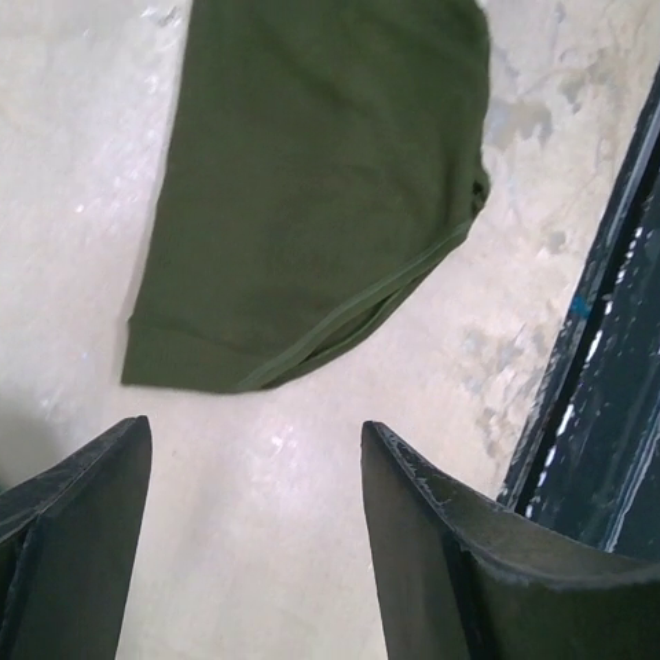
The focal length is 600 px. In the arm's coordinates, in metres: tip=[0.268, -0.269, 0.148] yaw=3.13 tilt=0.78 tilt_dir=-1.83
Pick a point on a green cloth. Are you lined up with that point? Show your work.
Green cloth: pixel (322, 198)
Going straight down, the gripper lands at: (199, 359)
Gap right in the image ≈ 0.059 m
Gap up in the image ≈ 0.077 m
Image right, in the arm's axes = (cos(yaw), sin(yaw)) = (cos(3.13), sin(3.13)) = (-1.000, 0.012)
Image up, in the arm's axes = (-sin(yaw), cos(yaw)) = (-0.012, -1.000)
Move = gap right × image right + gap up × image up = 0.059 × (-1.000, 0.012) + 0.077 × (-0.012, -1.000) = (-0.060, -0.076) m
New position = tip + move = (0.268, -0.269) + (-0.060, -0.076) = (0.208, -0.345) m
Distance to move = √((-0.060)² + (-0.076)²) = 0.097 m
Lined up (within 0.02 m)? 0.097 ≥ 0.02, so no
